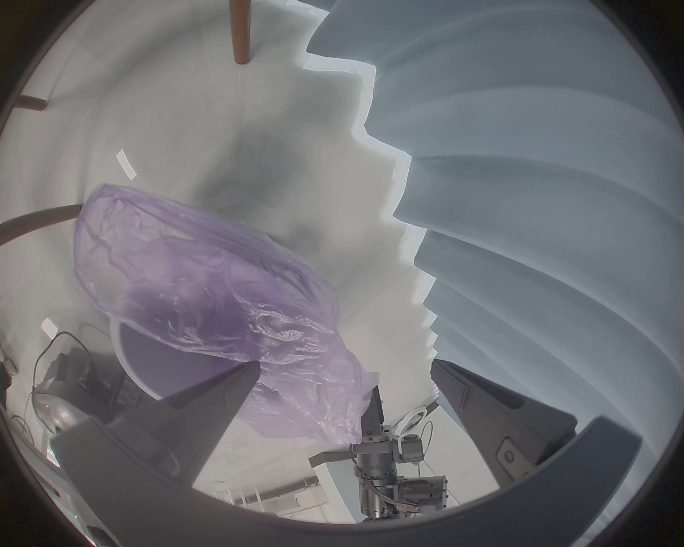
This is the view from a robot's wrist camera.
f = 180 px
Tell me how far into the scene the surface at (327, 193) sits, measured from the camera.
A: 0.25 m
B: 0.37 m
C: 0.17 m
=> B
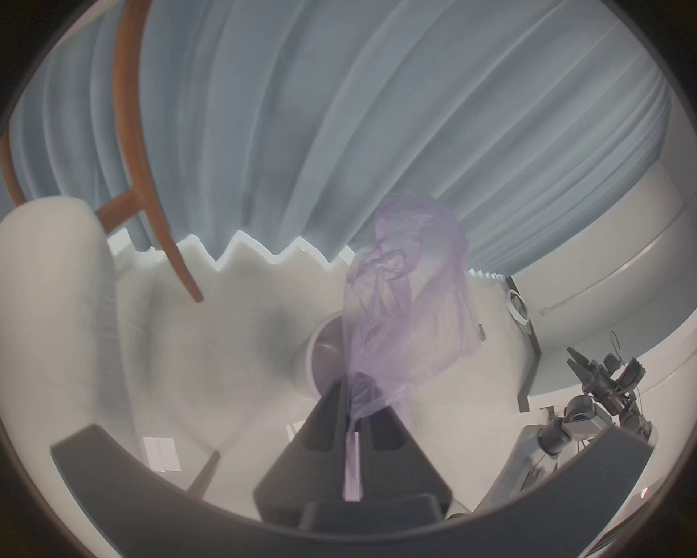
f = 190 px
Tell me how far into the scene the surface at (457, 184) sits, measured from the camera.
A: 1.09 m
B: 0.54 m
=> B
